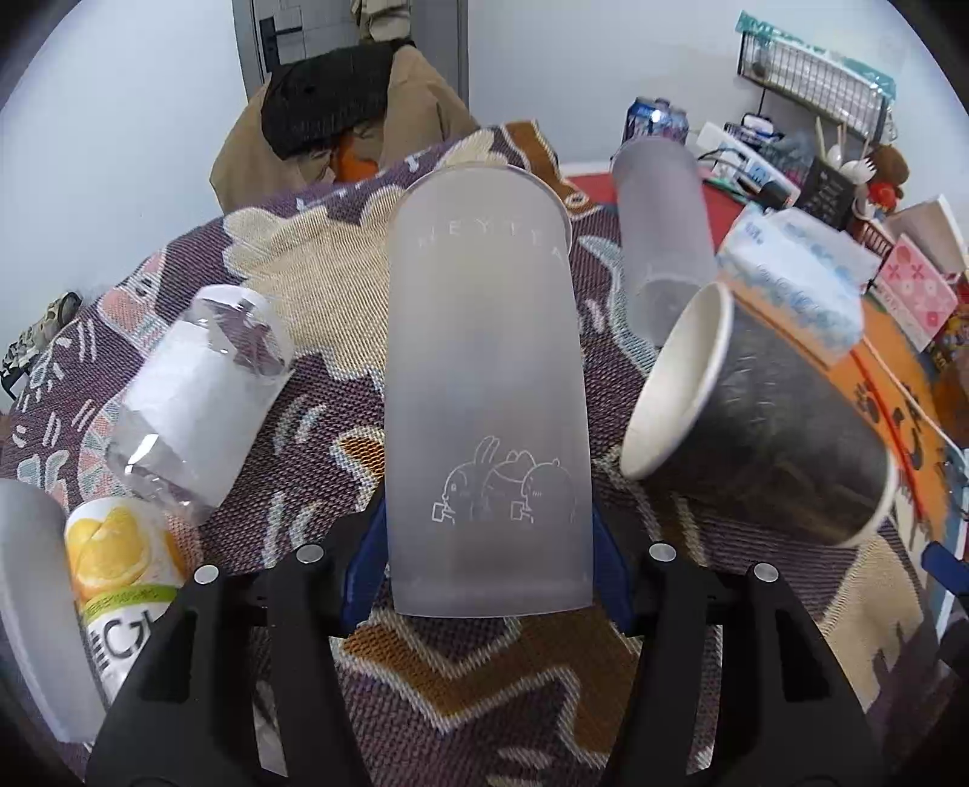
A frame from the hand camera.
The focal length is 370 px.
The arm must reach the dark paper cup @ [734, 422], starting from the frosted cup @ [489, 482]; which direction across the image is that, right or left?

Right.

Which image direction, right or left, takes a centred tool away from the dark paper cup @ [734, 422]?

Left.

